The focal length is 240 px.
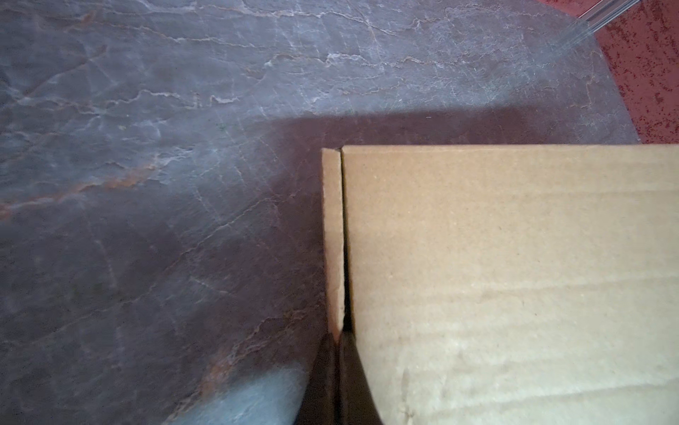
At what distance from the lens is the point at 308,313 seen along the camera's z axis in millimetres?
139

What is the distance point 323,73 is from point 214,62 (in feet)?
0.248

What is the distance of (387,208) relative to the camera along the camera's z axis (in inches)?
4.30

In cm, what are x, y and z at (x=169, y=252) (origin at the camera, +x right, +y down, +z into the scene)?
(-8.4, 2.0, 12.0)

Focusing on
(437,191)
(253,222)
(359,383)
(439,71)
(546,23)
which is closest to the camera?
(359,383)

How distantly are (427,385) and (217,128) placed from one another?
164 millimetres

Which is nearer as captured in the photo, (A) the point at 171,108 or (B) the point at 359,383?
(B) the point at 359,383

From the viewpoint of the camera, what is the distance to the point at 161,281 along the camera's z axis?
0.116 meters

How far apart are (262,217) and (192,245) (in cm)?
3.8

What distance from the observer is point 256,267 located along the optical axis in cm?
13.4

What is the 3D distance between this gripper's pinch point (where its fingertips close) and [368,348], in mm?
14

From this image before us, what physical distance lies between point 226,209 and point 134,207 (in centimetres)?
4.2

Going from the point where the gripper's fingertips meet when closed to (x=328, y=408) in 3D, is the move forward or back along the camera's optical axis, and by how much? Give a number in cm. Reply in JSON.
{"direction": "back", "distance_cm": 3.3}

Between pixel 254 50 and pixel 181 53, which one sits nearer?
pixel 181 53

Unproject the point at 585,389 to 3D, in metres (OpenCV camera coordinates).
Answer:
(0.115, 0.077, 0.110)

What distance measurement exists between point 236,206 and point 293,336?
7.6 centimetres

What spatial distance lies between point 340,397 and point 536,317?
10.2cm

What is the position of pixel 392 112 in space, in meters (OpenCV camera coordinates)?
(0.048, -0.079, 0.205)

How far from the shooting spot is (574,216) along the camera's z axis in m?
0.128

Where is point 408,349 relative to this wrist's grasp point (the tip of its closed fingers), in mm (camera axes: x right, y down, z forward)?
(31, 3, 6)

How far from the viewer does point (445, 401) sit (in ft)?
0.325

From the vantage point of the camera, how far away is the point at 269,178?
14.9 centimetres

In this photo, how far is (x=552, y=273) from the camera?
119 mm

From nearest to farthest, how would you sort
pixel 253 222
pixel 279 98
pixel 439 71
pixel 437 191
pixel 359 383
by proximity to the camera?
1. pixel 359 383
2. pixel 437 191
3. pixel 253 222
4. pixel 279 98
5. pixel 439 71

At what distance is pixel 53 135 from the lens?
113 mm

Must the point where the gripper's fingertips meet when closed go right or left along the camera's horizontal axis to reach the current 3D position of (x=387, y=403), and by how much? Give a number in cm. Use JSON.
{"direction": "right", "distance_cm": 2.1}

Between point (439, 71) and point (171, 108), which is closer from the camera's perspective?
point (171, 108)
